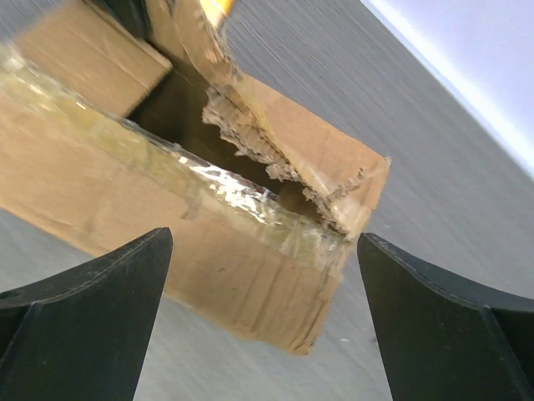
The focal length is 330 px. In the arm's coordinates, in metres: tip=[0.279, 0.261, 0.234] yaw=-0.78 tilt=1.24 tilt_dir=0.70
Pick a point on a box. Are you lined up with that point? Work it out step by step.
Box: at (265, 195)
Spot straight below the gripper: (243, 256)
Offset right in the picture ≈ 0.012 m
Offset up in the picture ≈ 0.039 m
Picture right, in the arm's axes = (cos(yaw), sin(yaw)) = (cos(-0.78), sin(-0.78)) = (0.711, -0.703)
Picture up, in the arm's axes = (-sin(yaw), cos(yaw)) = (0.703, 0.711)
Move = offset right · picture right + offset up · picture up = 0.012 · (0.711, -0.703) + 0.039 · (0.703, 0.711) = (0.036, 0.019) m
Goal = tip + move = (0.279, 0.261) + (0.036, 0.019) = (0.315, 0.280) m
Distance to move = √(0.036² + 0.019²) = 0.041 m
Lined up (within 0.02 m)? 0.041 ≥ 0.02, so no
